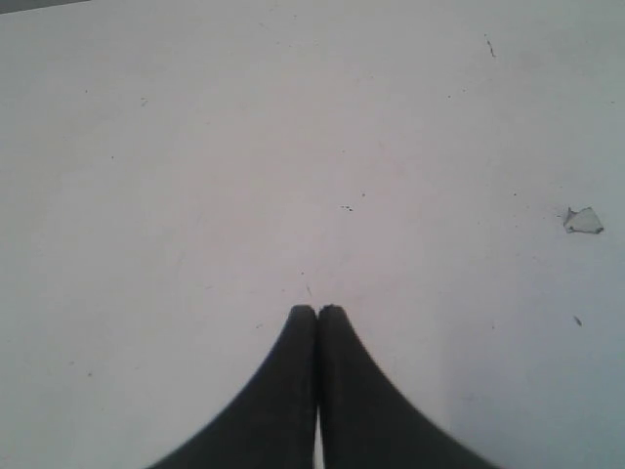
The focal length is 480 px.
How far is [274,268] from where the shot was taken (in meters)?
0.286

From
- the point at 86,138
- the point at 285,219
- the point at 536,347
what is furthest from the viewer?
the point at 86,138

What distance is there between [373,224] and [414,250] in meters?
0.033

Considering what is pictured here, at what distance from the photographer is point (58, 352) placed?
0.882 feet

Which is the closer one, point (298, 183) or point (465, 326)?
point (465, 326)

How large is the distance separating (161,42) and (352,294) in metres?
0.428

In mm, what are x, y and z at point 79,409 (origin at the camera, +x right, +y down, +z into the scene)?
(-115, 98, 242)

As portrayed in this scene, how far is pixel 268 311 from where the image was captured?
0.265 meters

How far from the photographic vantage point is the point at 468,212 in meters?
0.295

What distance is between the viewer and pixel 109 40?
1.924 feet

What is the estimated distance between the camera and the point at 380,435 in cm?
6.7

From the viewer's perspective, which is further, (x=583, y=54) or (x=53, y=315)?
(x=583, y=54)

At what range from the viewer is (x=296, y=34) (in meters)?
0.517

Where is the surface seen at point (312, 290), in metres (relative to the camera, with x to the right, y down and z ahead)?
(0.001, 0.044, 0.270)

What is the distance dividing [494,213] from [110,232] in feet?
0.829

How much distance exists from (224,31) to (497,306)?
444mm

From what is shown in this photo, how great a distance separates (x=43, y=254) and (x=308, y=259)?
184 millimetres

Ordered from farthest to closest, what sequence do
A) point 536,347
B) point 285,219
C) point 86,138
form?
point 86,138 > point 285,219 > point 536,347

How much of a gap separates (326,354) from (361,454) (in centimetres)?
3.1

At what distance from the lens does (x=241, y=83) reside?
1.510 ft

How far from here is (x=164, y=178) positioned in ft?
1.210

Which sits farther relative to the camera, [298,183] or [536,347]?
[298,183]

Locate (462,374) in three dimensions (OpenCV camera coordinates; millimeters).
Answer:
(70, 75, 223)
